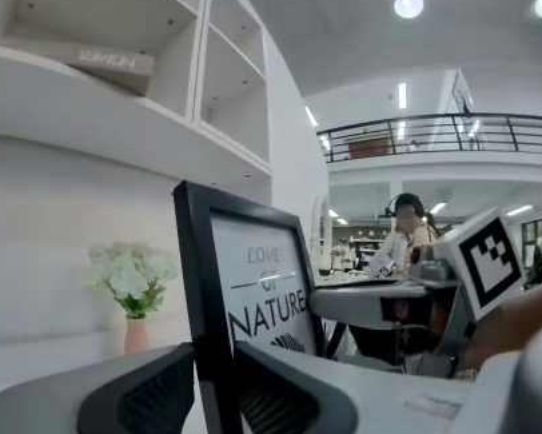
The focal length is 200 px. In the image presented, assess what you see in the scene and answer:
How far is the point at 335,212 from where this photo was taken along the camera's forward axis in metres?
4.821

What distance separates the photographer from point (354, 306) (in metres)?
0.153

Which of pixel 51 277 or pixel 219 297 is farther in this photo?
pixel 51 277

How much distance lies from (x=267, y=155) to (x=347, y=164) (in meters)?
3.932

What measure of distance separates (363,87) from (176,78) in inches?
227.71

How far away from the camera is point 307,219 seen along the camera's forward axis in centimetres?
165.1

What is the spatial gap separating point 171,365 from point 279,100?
155.9 cm

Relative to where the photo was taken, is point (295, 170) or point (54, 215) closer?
point (54, 215)

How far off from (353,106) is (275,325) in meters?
5.880

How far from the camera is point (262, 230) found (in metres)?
0.152

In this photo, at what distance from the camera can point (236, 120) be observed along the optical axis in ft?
2.082

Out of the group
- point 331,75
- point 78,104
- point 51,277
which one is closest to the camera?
point 78,104

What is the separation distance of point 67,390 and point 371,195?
483.5cm

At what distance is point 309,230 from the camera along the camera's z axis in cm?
167.0

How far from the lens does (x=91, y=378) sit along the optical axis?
4.1 cm

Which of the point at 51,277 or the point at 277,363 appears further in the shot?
the point at 51,277

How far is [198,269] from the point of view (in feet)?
0.328

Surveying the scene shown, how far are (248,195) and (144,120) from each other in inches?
14.28

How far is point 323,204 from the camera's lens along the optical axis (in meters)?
2.026

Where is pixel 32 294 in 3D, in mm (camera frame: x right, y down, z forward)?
(-459, 142, 200)

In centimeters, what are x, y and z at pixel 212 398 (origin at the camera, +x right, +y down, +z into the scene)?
(-2.6, 10.1, 8.2)

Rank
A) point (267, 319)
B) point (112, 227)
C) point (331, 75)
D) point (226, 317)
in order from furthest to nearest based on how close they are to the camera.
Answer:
point (331, 75), point (112, 227), point (267, 319), point (226, 317)

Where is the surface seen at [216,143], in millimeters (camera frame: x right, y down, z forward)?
(-100, -147, 380)
